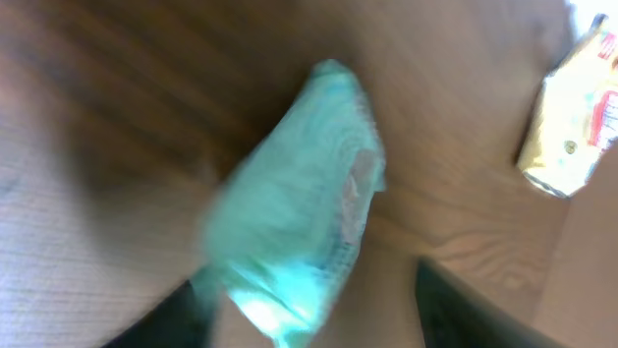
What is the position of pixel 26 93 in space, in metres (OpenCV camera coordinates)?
(-0.086, -0.024, 0.095)

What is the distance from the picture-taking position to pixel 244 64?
0.138 metres

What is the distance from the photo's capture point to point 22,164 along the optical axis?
0.098 meters

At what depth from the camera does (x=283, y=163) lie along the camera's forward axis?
0.126 m

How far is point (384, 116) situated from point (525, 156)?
10.98 inches

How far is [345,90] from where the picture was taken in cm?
14.3

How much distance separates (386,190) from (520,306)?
47.0 centimetres

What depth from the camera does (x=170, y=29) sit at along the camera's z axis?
0.382 ft

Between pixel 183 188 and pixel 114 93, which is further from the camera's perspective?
pixel 183 188

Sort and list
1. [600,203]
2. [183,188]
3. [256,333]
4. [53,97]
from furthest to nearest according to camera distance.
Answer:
[600,203]
[256,333]
[183,188]
[53,97]

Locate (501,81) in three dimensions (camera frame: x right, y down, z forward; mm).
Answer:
(190, -92, 312)

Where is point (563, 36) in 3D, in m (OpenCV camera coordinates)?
(0.331, -0.178, 0.410)

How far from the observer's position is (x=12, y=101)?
0.306 feet

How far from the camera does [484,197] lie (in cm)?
34.0

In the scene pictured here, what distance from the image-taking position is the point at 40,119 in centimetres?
9.8

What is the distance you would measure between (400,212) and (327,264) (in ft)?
0.437

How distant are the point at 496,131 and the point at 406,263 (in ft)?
0.580

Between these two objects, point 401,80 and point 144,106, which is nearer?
point 144,106

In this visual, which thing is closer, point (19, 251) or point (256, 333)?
point (19, 251)

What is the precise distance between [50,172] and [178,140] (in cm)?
4.2

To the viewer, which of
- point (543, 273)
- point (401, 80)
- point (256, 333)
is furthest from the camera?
point (543, 273)

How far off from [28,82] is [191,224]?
73 mm

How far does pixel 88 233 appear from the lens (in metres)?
0.113
